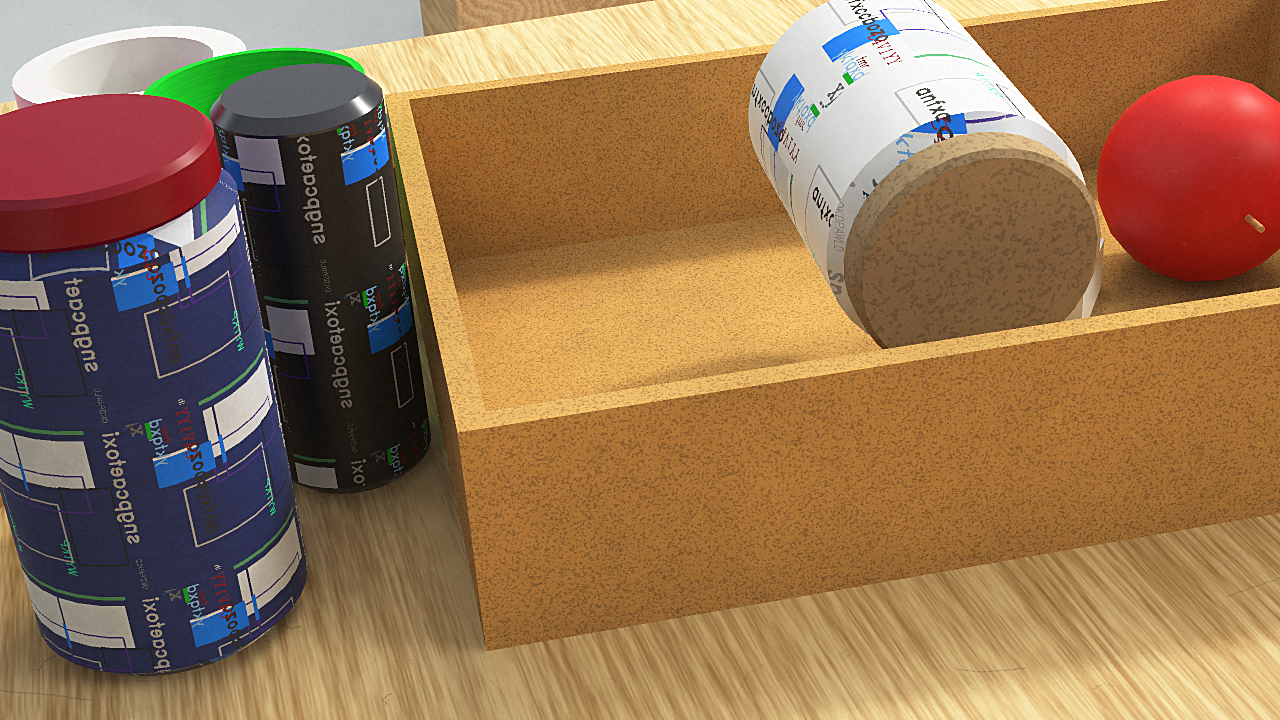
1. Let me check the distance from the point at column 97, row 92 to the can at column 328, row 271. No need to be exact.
371 millimeters.
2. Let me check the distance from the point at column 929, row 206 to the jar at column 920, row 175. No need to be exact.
10 millimeters.
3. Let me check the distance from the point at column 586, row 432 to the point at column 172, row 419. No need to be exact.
111 millimeters.
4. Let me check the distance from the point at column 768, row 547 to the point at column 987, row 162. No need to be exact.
129 millimeters.
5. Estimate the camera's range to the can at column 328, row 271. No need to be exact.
562 millimeters.
